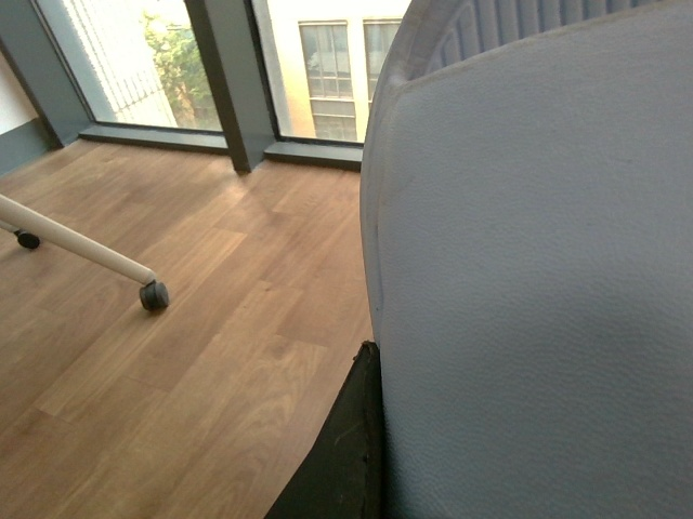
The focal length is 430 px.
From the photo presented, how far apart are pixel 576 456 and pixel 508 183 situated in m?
0.042

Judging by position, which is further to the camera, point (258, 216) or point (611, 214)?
point (258, 216)

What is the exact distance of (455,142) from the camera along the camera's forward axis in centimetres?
7.6

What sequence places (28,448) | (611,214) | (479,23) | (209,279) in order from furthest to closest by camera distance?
1. (209,279)
2. (28,448)
3. (479,23)
4. (611,214)

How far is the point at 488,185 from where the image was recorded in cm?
7.0

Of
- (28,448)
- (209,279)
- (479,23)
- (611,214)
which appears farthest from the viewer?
(209,279)

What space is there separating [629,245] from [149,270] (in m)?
0.966

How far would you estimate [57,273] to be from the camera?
1.052 m

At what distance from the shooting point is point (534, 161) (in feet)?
0.222

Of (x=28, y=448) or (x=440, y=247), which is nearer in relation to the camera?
(x=440, y=247)

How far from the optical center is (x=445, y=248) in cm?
7.1

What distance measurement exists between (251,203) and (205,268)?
273 millimetres

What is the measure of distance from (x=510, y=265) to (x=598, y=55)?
5.1 cm

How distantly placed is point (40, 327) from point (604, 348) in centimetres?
109.4

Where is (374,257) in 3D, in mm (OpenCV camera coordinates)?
(6, -2, 86)

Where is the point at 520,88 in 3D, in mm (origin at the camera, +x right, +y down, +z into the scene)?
(30, -31, 74)

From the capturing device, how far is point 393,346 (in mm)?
75

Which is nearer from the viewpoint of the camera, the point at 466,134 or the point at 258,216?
the point at 466,134

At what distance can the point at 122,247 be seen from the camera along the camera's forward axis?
1091 millimetres

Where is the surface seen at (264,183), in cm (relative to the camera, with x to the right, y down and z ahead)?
(-23.7, -24.0, 126.0)

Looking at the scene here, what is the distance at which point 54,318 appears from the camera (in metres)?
0.922

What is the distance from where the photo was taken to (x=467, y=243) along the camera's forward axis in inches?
2.72
